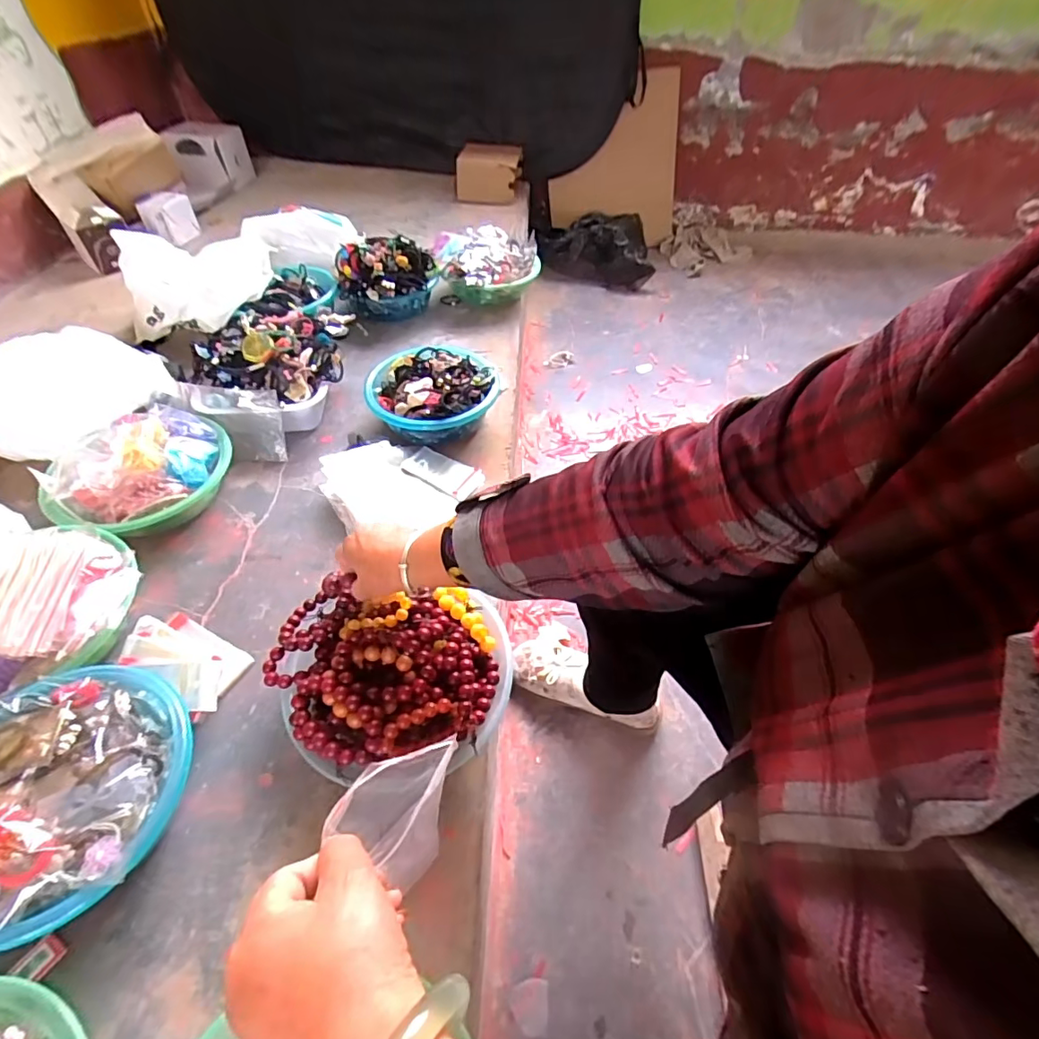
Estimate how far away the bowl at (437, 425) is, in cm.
89.9
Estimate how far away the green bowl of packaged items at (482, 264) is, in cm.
119.6
